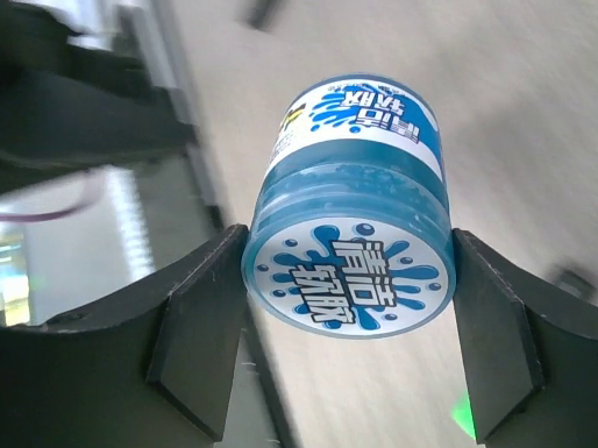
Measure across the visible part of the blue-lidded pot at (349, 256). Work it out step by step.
True size ≈ 9.0 cm
Opposite edges: (330, 77), (354, 337)
Size in pixels = √((354 − 330)² + (337 − 77)²) = 261 px
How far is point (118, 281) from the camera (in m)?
0.503
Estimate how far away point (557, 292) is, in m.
0.092
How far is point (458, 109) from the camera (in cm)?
28.1
